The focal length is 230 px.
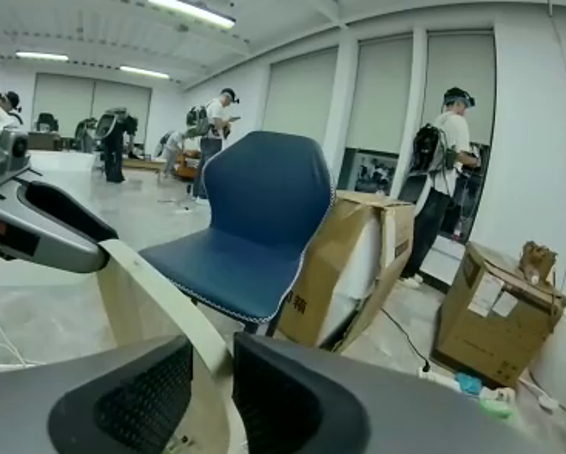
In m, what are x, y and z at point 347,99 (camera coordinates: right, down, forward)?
(0.908, -1.625, 2.907)

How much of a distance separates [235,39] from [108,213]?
3.673 metres

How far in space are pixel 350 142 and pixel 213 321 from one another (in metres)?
2.828

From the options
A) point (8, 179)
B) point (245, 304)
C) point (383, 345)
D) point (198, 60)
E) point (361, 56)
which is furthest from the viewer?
point (198, 60)

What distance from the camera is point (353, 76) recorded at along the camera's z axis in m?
2.870

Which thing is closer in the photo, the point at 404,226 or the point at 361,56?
the point at 404,226

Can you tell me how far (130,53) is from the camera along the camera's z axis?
11.929 feet

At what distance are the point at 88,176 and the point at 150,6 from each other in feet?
11.786

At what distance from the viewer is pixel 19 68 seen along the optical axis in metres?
2.590

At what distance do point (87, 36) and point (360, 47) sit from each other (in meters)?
5.069

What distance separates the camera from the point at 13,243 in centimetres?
9.3

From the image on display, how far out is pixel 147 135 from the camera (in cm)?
502.0

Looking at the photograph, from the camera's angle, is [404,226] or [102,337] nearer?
[102,337]

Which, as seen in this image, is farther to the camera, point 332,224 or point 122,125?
point 122,125

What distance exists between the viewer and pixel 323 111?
321.8cm

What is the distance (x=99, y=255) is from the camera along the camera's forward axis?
5.37 inches

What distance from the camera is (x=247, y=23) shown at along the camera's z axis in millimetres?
3009

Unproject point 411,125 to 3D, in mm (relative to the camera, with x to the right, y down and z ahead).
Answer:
(1416, -1045, 2392)

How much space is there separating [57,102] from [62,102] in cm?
12.7

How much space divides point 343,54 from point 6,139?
3.654 m

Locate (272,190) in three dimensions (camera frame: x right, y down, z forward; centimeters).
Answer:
(-3.5, -12.5, 81.3)

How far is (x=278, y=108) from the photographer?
3.789 metres

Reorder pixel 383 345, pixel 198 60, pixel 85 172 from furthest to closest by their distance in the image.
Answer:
pixel 198 60 → pixel 383 345 → pixel 85 172
